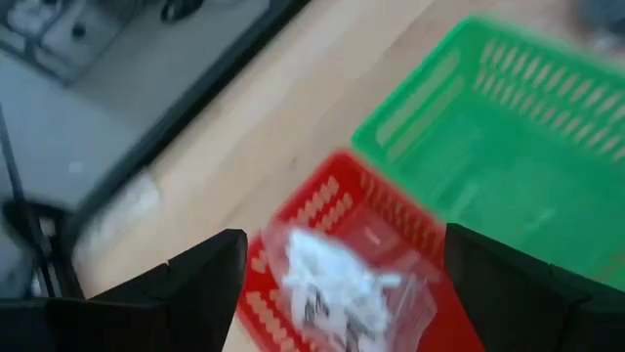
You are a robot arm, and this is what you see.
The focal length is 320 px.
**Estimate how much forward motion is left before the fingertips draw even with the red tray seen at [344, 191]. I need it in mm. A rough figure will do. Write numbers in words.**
ninety-four millimetres

